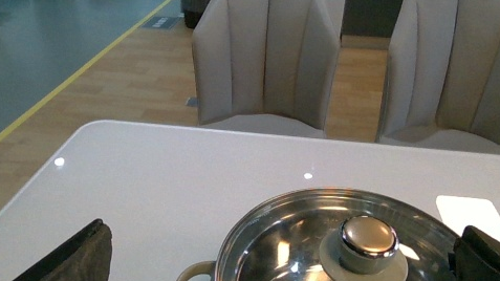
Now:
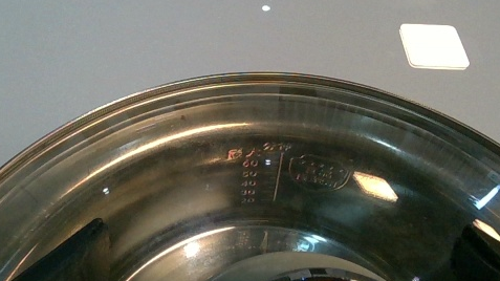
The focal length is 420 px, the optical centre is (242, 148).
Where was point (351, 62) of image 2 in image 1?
hidden
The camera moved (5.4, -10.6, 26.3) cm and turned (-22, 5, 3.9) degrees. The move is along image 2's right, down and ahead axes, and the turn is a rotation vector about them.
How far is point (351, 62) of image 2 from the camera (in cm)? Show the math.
Same point in image 1: hidden, so can't triangulate
Depth ≈ 40.6 cm
